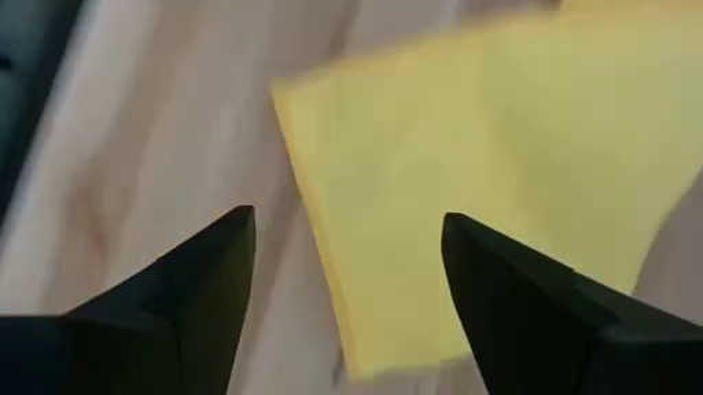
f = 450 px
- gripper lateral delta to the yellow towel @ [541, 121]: Right 10.1 cm
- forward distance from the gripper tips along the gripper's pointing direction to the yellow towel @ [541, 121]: 10.8 cm
